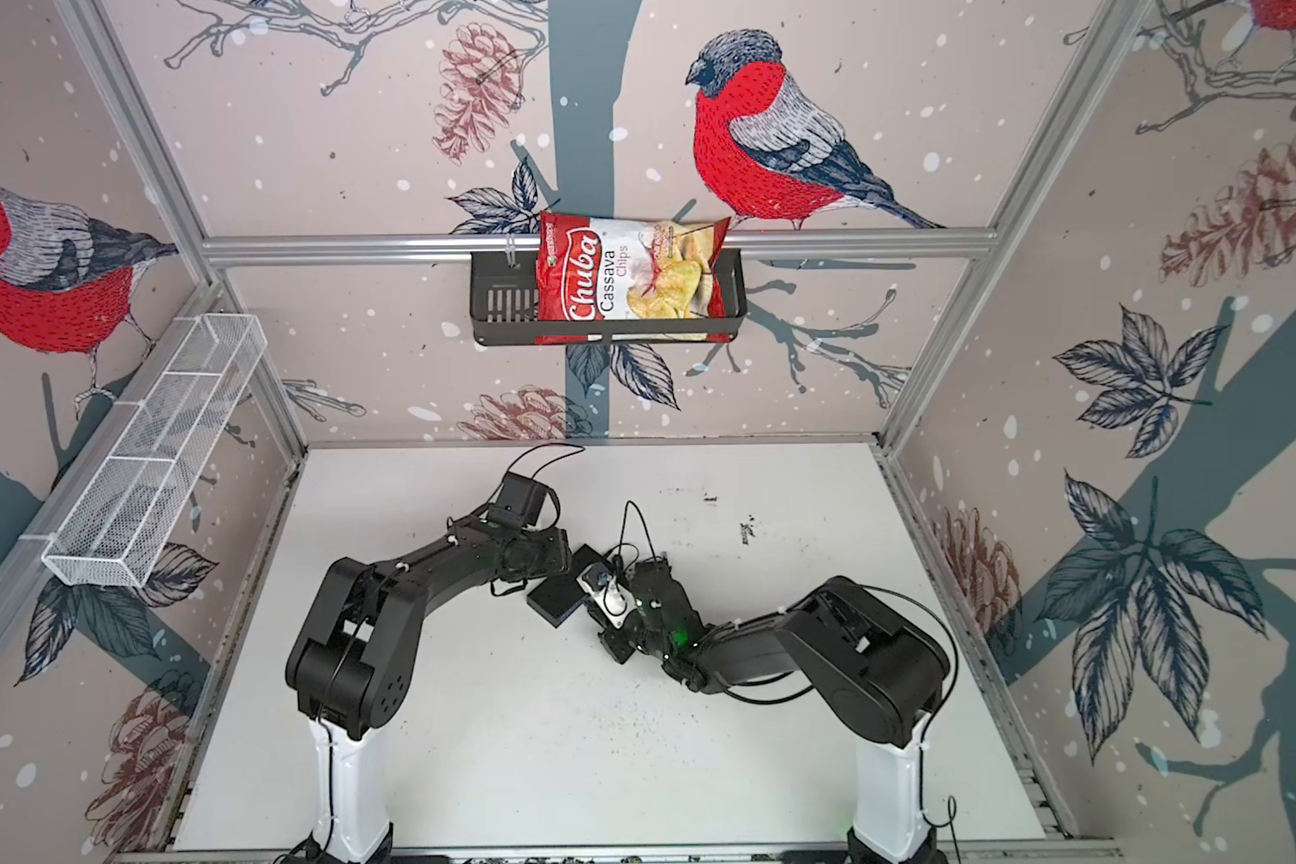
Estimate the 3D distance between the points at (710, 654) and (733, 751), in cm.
23.0
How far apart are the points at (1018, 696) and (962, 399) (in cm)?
48.5
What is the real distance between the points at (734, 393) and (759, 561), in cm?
35.3
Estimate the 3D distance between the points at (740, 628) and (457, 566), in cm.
31.5
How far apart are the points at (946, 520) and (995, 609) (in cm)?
18.7
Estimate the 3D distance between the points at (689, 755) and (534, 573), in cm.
32.8
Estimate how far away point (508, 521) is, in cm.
80.4
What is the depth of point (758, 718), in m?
0.890
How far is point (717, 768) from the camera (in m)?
0.847
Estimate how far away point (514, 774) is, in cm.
83.6
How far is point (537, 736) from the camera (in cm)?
86.9
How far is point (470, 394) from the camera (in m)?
1.227
